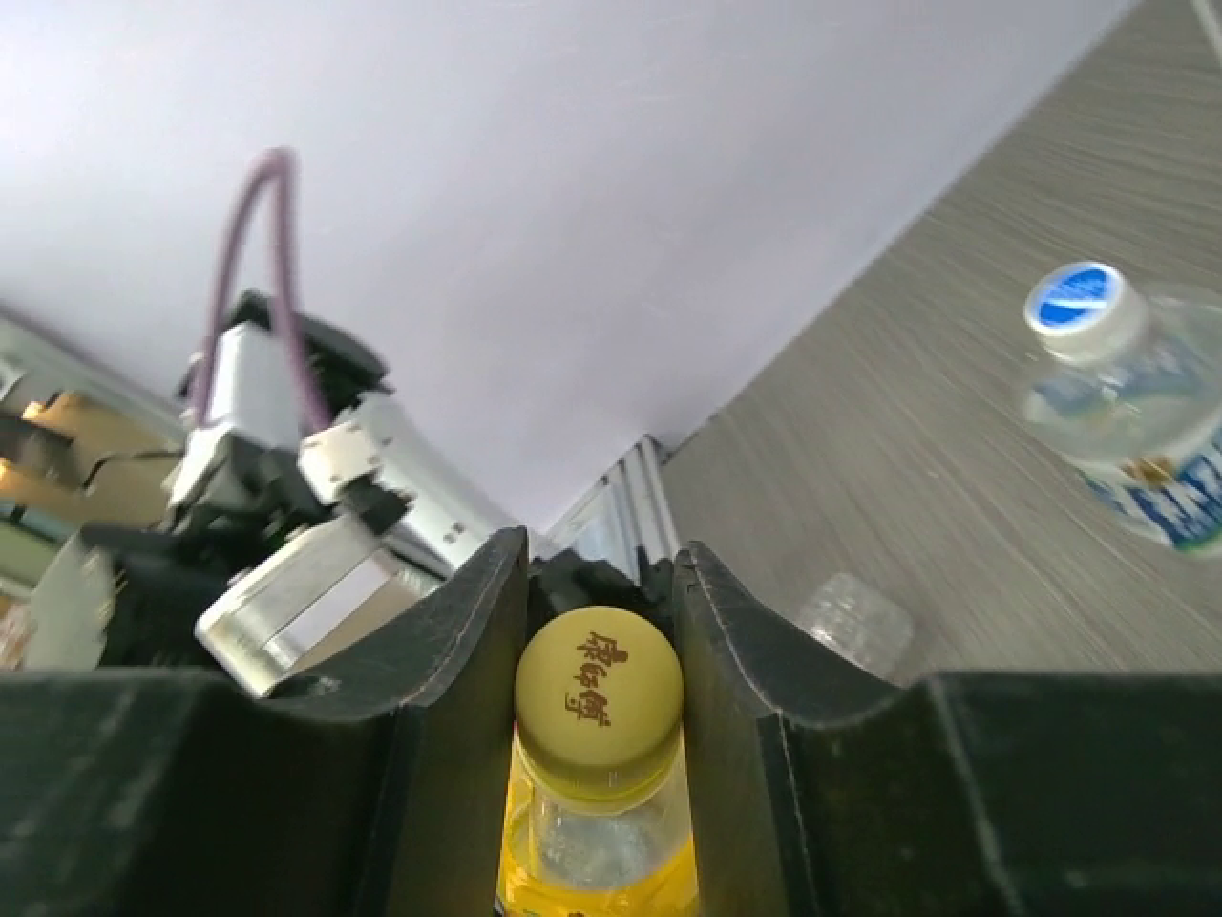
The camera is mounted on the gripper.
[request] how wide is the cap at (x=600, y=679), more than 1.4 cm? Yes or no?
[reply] Yes.
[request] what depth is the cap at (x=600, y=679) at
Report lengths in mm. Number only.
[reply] 118
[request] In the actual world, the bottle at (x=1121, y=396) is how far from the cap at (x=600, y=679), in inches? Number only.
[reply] 8.8
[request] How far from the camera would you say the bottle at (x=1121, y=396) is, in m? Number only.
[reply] 0.250
